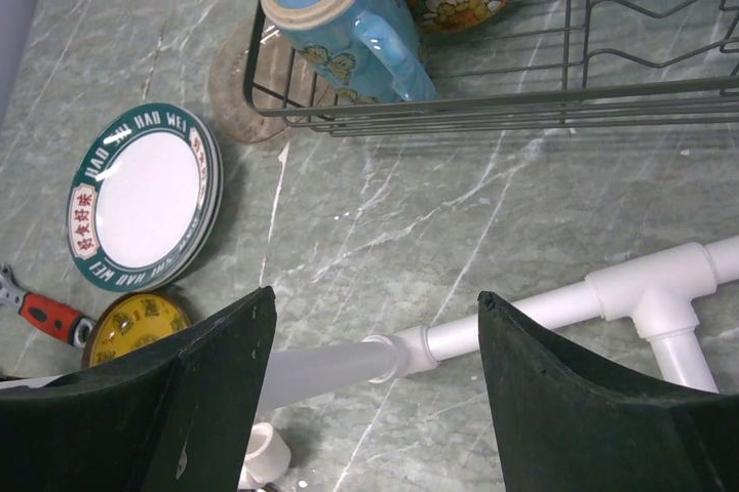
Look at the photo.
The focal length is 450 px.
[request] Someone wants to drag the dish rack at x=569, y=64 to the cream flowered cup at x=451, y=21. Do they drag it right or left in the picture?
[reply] left
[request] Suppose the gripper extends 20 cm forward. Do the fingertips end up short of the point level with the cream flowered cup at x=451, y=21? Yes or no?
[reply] yes
